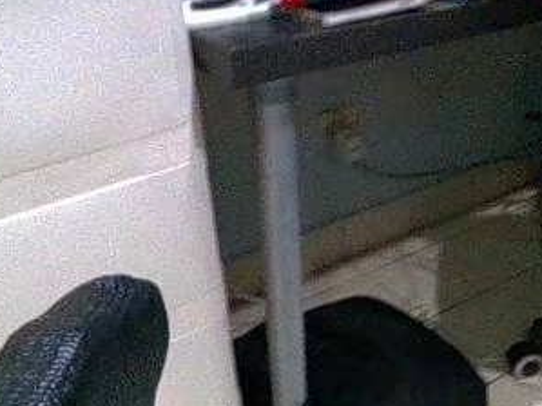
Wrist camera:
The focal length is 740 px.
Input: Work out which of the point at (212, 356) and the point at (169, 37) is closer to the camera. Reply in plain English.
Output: The point at (169, 37), I think.
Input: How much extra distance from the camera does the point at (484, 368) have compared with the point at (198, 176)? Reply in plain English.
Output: Roughly 19.2 inches.
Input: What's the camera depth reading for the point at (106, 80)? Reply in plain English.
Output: It's roughly 23.2 inches from the lens.
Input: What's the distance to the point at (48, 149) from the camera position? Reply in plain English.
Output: It's about 23.0 inches away.
